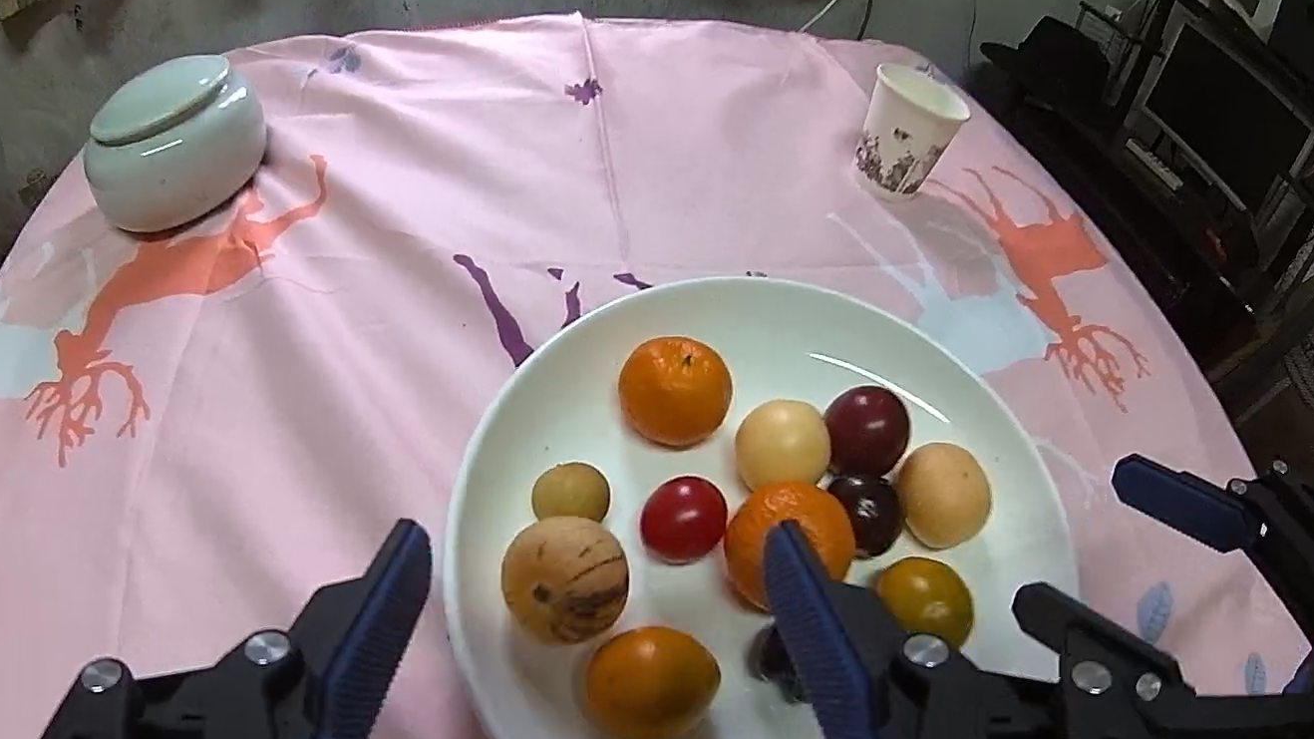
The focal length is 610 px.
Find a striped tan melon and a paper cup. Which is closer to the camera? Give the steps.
Striped tan melon: at (565, 579), depth ~ 17.7 cm
Paper cup: at (906, 146), depth ~ 35.2 cm
Compare the depths: 17.7 < 35.2
Closer: striped tan melon
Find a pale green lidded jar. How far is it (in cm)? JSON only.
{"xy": [176, 143], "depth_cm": 29.2}
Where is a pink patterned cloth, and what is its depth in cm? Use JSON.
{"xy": [246, 385], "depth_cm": 25.7}
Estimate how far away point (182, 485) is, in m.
0.22
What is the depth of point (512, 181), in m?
0.36
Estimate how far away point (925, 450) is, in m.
0.23
